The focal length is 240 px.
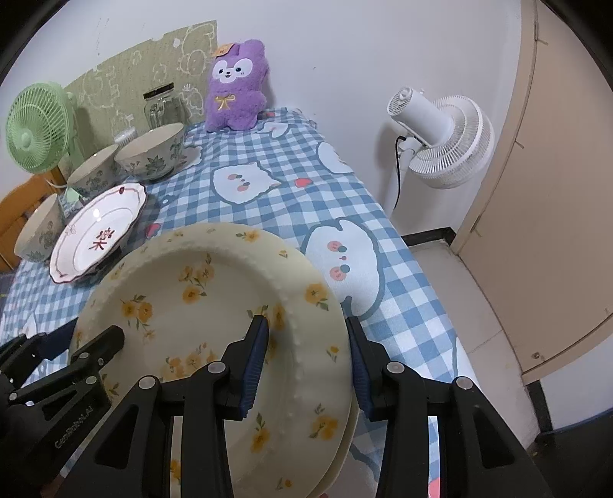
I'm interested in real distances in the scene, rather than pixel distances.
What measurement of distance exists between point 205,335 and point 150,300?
0.057m

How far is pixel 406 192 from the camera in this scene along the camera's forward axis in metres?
0.889

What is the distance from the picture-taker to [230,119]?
401mm

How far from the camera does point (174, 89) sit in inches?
15.18

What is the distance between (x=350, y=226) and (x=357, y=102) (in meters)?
0.527

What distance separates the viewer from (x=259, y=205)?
257 mm

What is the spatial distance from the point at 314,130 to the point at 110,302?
0.407 m

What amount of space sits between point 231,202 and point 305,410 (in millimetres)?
239

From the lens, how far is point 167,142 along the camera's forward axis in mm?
260

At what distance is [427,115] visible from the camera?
412 mm

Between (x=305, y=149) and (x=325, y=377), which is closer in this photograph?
(x=325, y=377)

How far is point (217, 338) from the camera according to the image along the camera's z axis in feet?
0.440

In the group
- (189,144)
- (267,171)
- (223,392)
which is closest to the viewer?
(223,392)

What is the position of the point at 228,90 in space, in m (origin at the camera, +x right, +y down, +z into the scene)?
(-0.151, -0.342, 0.359)

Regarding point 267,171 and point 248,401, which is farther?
point 267,171

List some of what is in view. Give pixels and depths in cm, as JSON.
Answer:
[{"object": "white fan", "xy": [440, 141], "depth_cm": 45.8}]

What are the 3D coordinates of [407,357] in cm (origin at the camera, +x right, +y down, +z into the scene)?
(7.4, 6.8, 15.0)

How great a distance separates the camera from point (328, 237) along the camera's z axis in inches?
8.78
